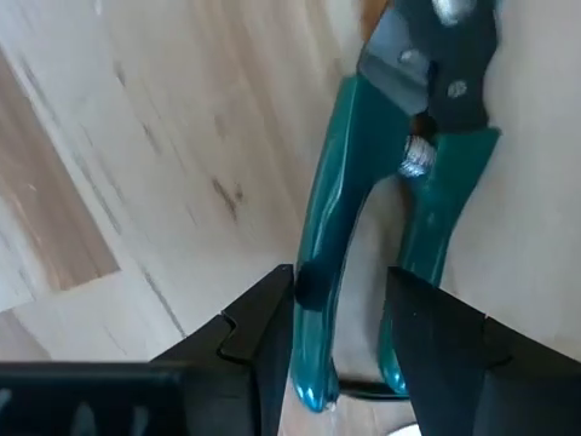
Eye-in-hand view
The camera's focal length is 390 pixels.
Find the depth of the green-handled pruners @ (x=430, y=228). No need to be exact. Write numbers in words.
Twelve centimetres.
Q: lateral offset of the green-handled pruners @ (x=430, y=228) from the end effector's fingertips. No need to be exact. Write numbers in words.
Three centimetres right.
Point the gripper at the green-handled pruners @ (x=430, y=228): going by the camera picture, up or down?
Up.
